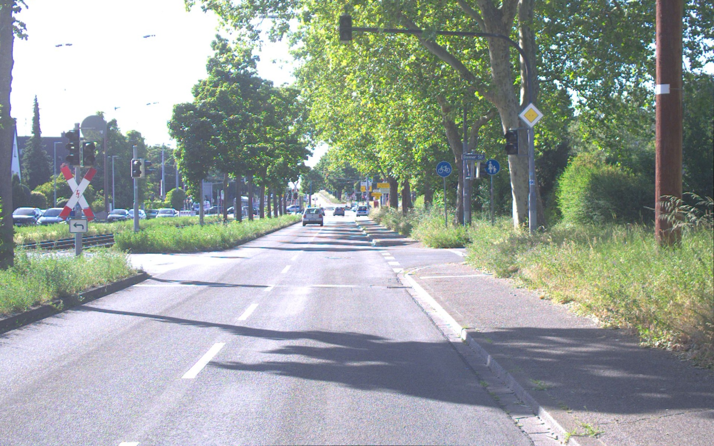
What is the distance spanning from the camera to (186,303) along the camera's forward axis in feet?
64.5

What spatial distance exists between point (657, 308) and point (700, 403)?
4.66 m

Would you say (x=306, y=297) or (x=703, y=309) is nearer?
(x=703, y=309)

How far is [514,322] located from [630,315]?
1.92m

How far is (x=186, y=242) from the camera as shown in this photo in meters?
41.3

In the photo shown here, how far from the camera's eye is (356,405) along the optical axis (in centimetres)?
961

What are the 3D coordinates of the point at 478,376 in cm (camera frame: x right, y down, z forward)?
(111, 140, 1137)

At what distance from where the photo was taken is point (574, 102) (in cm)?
4384

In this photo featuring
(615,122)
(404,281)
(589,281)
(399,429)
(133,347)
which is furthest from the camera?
(615,122)

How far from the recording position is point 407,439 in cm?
823

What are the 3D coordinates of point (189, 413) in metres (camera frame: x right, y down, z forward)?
(-1.20, 1.41, 9.25)

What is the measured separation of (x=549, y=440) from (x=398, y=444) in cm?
103

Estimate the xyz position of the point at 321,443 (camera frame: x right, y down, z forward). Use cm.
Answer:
(-21, 142, 806)

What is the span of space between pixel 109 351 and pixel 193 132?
3696 cm

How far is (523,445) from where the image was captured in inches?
318

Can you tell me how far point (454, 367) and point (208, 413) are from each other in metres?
3.27

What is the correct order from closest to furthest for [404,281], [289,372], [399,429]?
[399,429], [289,372], [404,281]

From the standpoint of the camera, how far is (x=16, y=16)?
69.4 ft

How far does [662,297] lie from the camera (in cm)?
1263

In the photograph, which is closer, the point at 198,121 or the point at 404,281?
the point at 404,281

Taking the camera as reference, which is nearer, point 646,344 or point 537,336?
point 646,344

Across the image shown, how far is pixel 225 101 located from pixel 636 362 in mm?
48678

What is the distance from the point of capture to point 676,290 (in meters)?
13.6
